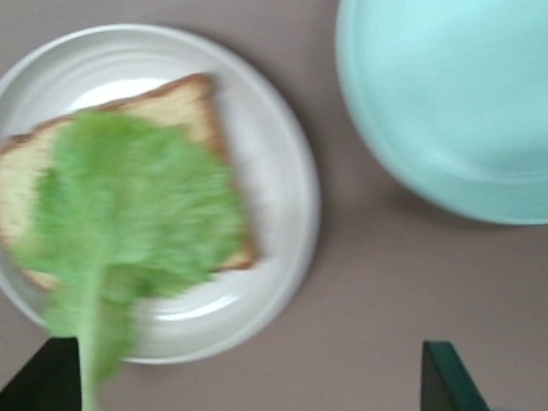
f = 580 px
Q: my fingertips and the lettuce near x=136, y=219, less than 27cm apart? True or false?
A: true
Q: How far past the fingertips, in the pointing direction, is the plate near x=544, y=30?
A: Approximately 16.1cm.
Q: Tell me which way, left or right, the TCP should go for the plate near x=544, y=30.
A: Looks like right.
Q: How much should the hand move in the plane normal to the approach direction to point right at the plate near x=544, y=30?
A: Shift 14.6cm to the right and 10.2cm up.
